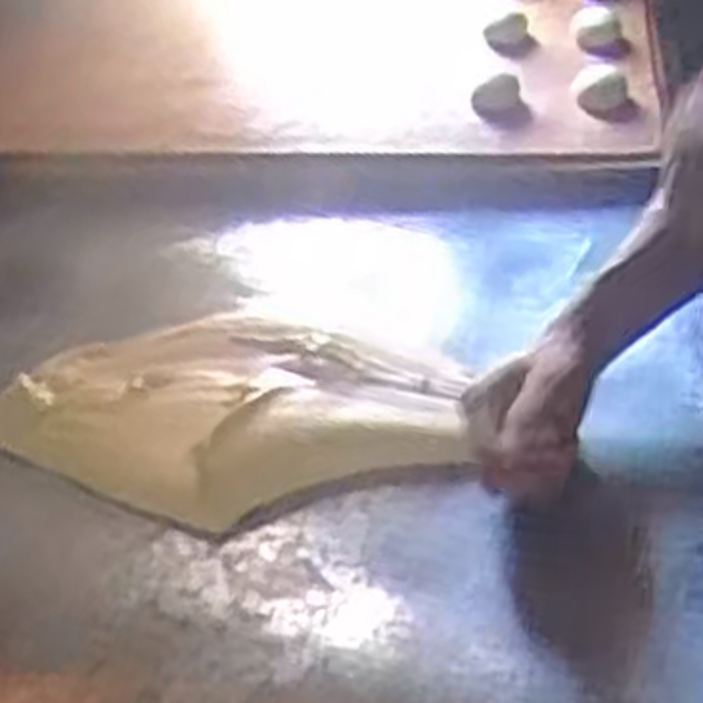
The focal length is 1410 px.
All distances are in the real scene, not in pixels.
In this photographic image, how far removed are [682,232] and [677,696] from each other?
293 mm

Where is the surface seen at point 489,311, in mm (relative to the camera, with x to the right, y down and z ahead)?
(113, -33, 1166)

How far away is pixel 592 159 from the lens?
1.24 meters

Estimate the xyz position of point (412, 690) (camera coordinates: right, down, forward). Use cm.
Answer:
(3.5, 19.2, 80.6)

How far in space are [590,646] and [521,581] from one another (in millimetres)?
54

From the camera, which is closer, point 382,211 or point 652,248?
point 652,248

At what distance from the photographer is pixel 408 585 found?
847mm

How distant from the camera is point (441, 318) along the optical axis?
1161mm

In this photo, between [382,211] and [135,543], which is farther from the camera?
[382,211]

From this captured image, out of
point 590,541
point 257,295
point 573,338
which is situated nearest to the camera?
point 590,541

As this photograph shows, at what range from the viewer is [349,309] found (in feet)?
3.77

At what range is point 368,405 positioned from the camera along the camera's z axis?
37.62 inches

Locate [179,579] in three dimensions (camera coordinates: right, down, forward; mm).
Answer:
(-104, 138, 857)

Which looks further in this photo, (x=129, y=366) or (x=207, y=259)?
(x=207, y=259)

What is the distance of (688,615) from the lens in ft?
2.75

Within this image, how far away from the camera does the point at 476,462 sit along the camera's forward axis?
0.91m

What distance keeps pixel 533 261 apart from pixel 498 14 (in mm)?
262

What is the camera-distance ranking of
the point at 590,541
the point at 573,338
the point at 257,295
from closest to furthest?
the point at 590,541 < the point at 573,338 < the point at 257,295

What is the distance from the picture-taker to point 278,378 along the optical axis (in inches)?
38.14

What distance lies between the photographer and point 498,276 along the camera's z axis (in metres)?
1.17

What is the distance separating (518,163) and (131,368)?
415 millimetres

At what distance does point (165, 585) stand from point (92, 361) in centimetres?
21.1

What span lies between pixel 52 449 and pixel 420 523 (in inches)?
9.99
